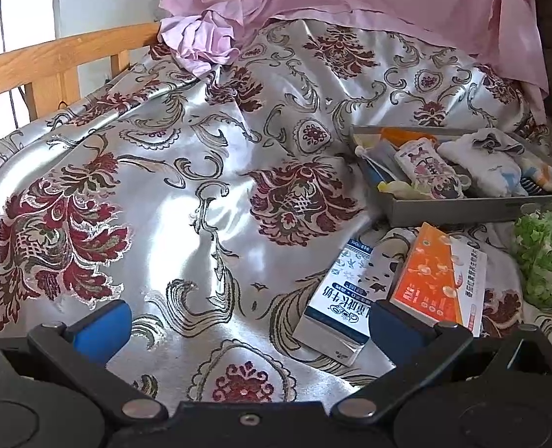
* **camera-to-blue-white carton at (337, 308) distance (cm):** 26
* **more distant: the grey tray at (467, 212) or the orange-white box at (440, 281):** grey tray
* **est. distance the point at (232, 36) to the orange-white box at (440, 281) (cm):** 81
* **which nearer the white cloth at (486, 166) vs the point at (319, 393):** point at (319, 393)
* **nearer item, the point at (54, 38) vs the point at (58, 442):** point at (58, 442)
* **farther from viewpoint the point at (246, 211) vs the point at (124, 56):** point at (124, 56)
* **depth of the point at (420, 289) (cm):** 27
